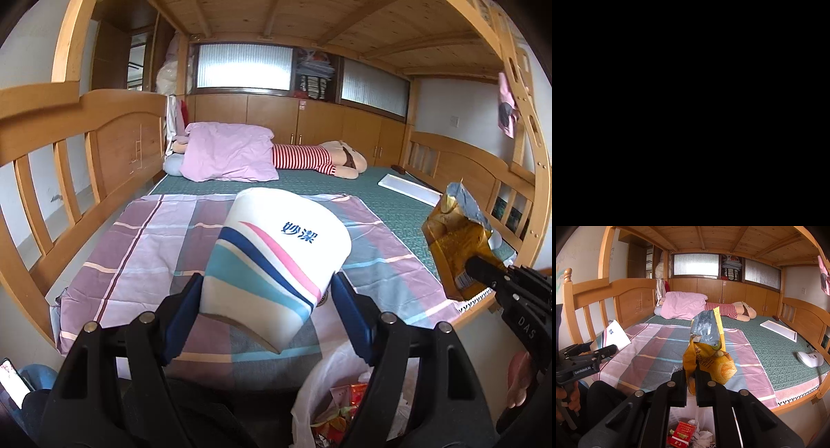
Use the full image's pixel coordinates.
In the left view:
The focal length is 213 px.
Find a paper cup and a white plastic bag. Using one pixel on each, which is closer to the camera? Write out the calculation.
Paper cup: pixel (273, 262), depth: about 10.1 cm
White plastic bag: pixel (330, 383), depth: about 28.0 cm
Compare the depths: 10.1 < 28.0
Answer: paper cup
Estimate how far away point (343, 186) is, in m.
1.077
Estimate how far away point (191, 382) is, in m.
0.249
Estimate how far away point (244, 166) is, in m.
1.008
